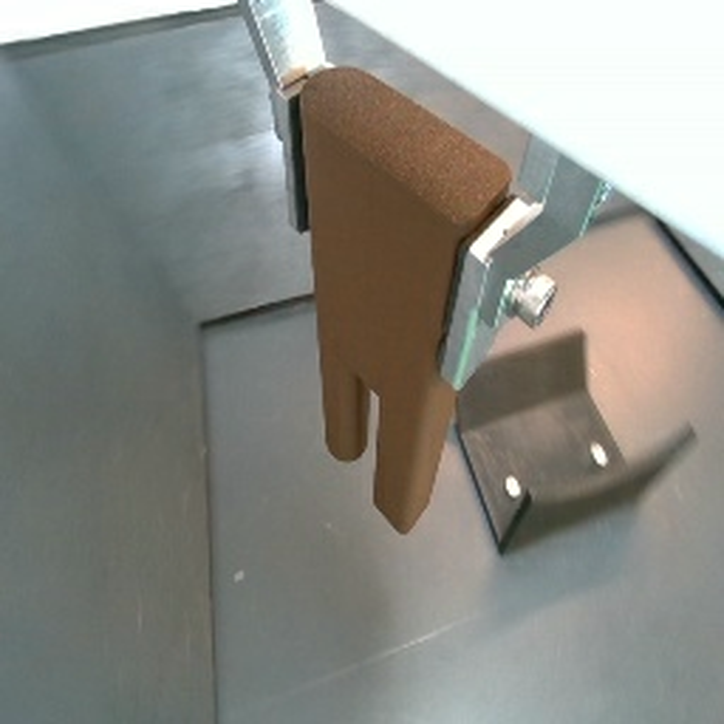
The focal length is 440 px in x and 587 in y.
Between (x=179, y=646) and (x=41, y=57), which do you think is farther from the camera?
(x=41, y=57)

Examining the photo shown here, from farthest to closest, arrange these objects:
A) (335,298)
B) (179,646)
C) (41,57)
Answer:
(41,57)
(179,646)
(335,298)

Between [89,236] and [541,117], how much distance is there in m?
0.381

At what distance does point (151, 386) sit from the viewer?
0.344 metres

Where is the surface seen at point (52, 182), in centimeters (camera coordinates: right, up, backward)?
(-24.3, 11.0, -35.3)

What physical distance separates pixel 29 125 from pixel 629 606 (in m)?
0.539

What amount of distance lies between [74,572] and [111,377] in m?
0.110

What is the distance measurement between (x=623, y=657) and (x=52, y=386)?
1.304ft

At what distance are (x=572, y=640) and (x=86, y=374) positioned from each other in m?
0.360

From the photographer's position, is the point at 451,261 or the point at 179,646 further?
the point at 179,646

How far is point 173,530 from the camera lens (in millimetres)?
306

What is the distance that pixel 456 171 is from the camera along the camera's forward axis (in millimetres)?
114

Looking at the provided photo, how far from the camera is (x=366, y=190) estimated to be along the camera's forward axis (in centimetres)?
12.6

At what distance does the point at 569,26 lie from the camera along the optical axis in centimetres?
6.5

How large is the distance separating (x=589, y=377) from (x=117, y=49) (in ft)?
1.550

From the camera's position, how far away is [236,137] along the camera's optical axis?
0.406 m

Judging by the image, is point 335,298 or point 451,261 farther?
point 335,298

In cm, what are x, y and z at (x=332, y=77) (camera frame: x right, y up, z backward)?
(-0.6, 6.5, -13.3)

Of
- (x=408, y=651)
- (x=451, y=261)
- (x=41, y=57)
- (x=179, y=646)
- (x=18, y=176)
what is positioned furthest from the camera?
(x=41, y=57)

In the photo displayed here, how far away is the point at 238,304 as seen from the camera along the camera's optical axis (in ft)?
1.382

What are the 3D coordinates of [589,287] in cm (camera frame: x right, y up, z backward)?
(23.7, 5.9, -44.2)

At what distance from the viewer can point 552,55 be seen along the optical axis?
6.8 centimetres

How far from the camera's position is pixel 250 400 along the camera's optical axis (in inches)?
15.29
